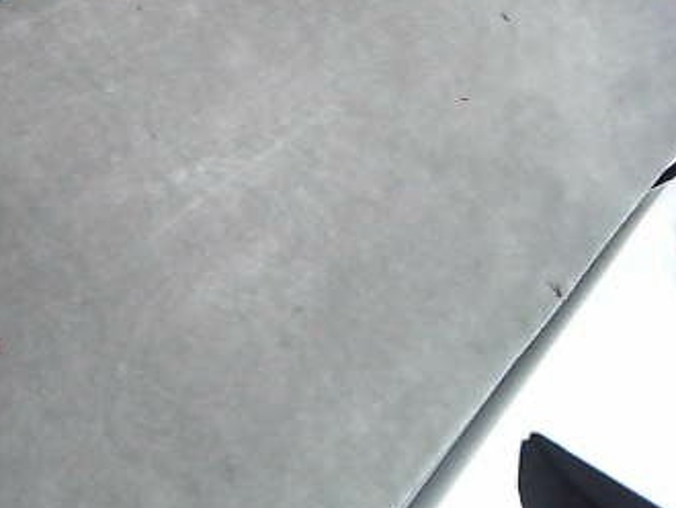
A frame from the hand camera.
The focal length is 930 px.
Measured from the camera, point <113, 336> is 0.328 m away.
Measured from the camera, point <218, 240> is 0.368 m away.
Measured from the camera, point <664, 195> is 0.553 m away.
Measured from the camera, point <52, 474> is 0.299 m away.
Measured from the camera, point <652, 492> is 0.459 m away.
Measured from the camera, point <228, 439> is 0.340 m away.
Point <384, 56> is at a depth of 0.462 m.
